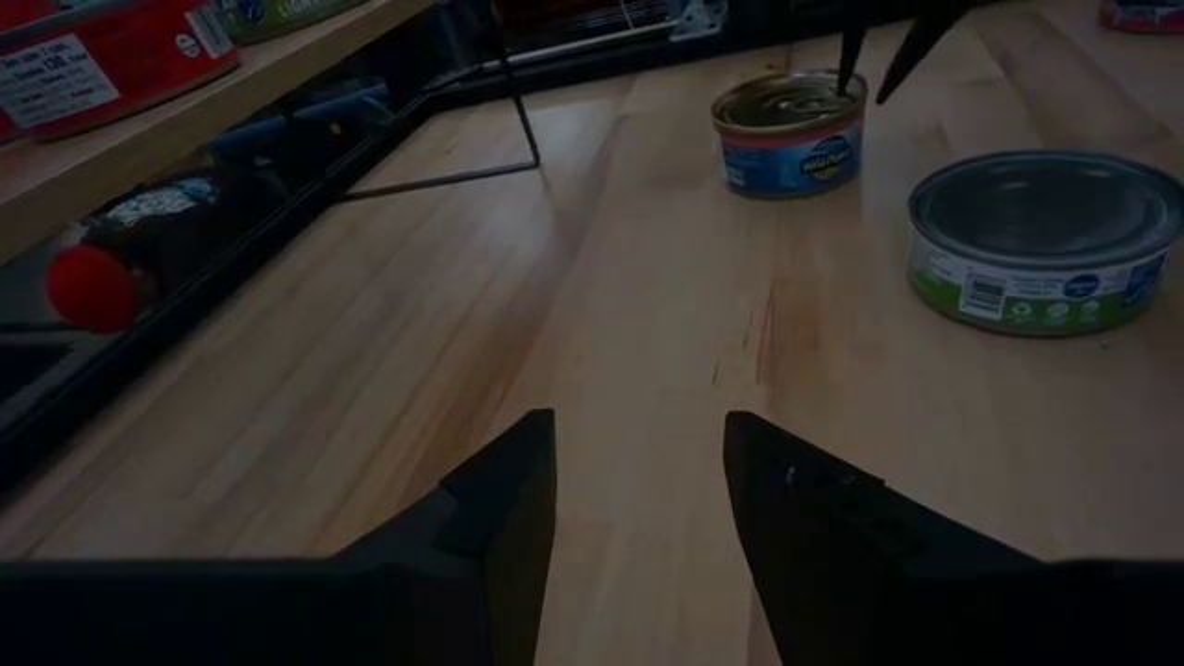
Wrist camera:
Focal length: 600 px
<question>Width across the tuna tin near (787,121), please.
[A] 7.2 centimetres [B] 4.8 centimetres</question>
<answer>[A] 7.2 centimetres</answer>
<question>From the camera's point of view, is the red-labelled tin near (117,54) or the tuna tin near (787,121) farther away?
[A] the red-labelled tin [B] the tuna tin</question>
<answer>[B] the tuna tin</answer>
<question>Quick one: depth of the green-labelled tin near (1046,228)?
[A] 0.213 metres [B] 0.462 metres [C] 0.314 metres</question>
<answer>[A] 0.213 metres</answer>
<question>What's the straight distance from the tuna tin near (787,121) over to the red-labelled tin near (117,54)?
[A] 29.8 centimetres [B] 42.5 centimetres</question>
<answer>[A] 29.8 centimetres</answer>
